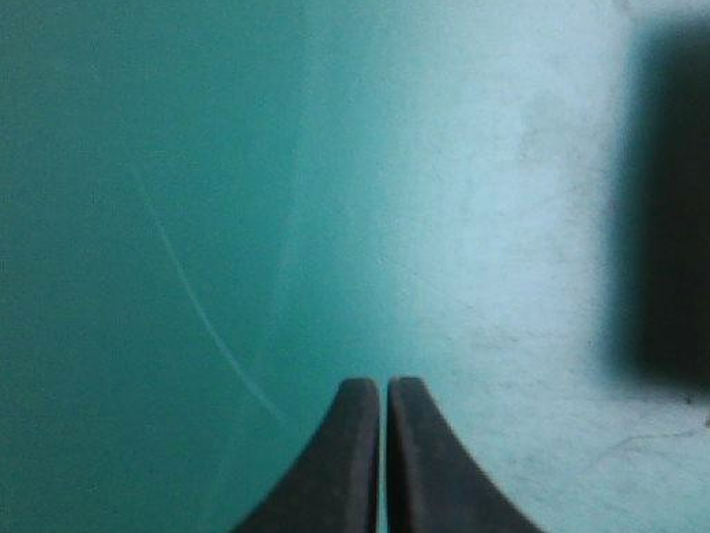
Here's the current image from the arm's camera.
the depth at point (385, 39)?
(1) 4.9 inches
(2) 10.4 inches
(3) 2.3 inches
(2)

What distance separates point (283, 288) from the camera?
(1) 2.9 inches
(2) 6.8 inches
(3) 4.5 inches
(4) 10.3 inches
(4)

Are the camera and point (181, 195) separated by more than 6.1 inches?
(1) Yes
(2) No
(1)

